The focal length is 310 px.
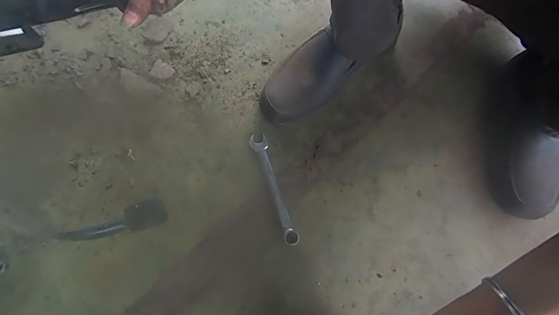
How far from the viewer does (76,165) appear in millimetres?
467

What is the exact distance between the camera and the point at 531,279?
24.4cm

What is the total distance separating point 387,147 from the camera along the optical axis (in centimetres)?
47.3

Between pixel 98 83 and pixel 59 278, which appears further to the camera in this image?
pixel 98 83

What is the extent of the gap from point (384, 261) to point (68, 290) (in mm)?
432

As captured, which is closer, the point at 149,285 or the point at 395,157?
the point at 149,285

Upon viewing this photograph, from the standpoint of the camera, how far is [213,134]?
1.585ft

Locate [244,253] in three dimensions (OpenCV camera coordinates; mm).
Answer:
(-48, 131, 424)

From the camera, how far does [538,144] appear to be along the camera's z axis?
0.43 metres

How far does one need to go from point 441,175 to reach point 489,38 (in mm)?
275

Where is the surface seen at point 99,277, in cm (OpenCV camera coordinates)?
(-24.5, 16.3, 42.3)

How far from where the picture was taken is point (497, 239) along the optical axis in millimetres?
441

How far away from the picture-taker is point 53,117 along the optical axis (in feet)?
1.59

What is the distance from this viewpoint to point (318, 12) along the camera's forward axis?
0.55m

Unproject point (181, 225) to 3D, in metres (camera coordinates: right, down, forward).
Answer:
(-0.137, 0.096, 0.436)

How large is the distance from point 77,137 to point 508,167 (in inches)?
25.09

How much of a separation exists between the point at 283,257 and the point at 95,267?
259mm

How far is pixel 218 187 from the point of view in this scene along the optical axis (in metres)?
0.46

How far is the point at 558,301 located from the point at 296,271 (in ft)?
0.89

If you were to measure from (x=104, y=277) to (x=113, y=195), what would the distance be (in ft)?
0.37
